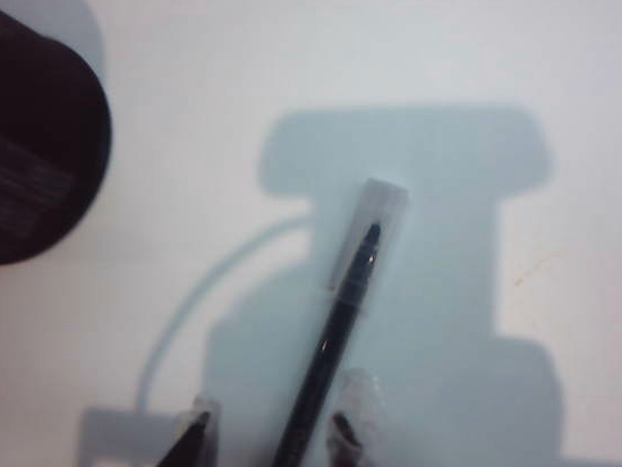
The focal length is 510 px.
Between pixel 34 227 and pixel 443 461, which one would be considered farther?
pixel 34 227

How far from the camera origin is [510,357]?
142 millimetres

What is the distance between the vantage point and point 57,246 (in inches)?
7.11

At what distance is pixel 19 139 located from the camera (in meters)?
0.153

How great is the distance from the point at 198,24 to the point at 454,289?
4.80 inches

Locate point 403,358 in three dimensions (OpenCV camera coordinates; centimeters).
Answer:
(2.7, 3.6, 14.9)

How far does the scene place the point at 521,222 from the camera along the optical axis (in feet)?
0.476

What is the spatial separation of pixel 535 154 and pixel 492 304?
0.044 m

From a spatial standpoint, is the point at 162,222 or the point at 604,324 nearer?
the point at 604,324

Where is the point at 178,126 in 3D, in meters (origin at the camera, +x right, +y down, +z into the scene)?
(-0.045, -0.036, 0.174)

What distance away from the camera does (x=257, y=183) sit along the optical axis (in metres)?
0.165

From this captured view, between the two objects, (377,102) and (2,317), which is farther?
(2,317)

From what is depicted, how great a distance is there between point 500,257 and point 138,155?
0.121 metres

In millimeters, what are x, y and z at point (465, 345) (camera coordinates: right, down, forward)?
(43, 31, 146)

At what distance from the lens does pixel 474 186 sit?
0.149 m

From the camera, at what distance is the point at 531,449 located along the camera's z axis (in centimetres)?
13.9

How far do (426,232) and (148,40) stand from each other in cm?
11.6

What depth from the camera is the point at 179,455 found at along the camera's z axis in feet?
0.271

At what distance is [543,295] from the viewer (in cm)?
14.2

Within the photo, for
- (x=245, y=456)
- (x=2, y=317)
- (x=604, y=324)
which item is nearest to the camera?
(x=604, y=324)

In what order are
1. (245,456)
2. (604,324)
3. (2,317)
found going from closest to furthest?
(604,324) < (245,456) < (2,317)

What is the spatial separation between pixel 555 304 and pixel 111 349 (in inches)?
5.40

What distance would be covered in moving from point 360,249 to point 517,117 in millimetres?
59
